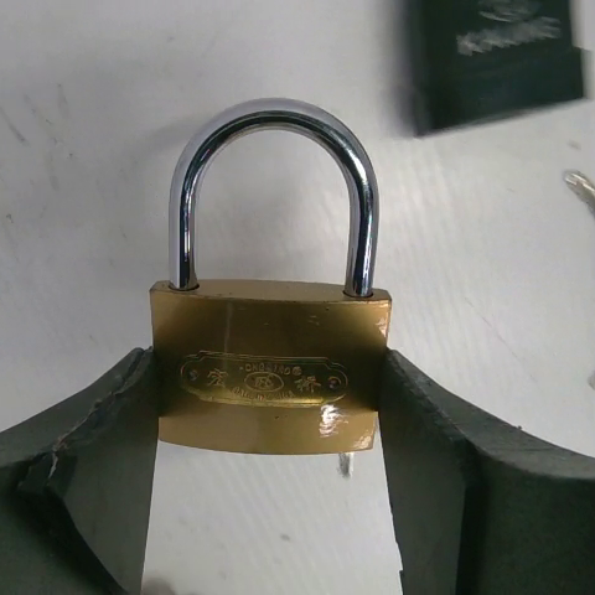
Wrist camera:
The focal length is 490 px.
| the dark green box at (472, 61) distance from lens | 15.5 centimeters |
